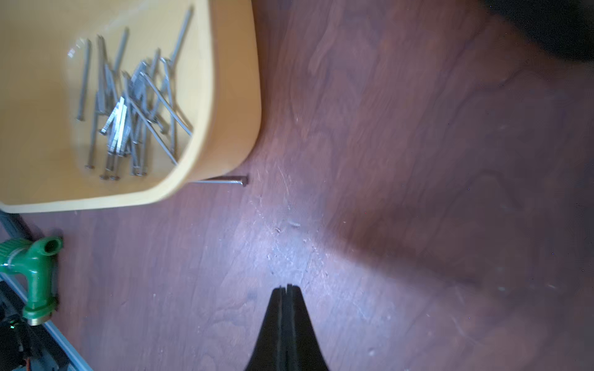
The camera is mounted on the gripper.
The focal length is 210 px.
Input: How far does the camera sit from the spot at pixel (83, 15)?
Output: It's roughly 0.183m from the lens.
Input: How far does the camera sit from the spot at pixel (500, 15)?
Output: It's roughly 0.095m from the lens.
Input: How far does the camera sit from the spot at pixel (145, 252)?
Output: It's roughly 0.200m from the lens.
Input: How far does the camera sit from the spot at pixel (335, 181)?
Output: It's roughly 0.129m from the lens.
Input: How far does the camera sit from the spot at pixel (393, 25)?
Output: It's roughly 0.112m from the lens.
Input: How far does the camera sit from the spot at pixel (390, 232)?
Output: It's roughly 0.119m from the lens.
